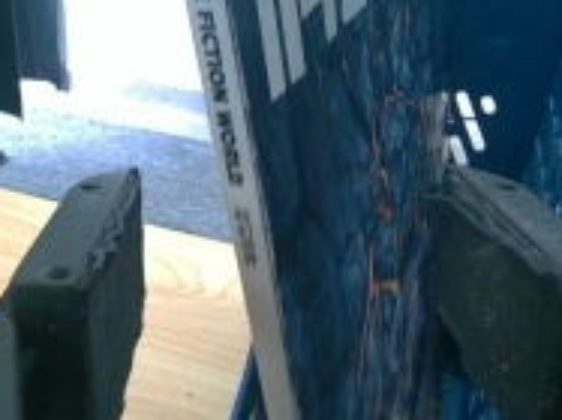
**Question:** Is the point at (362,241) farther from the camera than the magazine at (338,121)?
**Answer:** Yes

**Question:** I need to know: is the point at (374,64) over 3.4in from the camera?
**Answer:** Yes

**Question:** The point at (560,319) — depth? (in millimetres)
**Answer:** 73mm

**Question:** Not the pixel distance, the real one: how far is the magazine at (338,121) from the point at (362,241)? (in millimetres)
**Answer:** 36mm

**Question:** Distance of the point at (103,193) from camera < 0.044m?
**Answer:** No

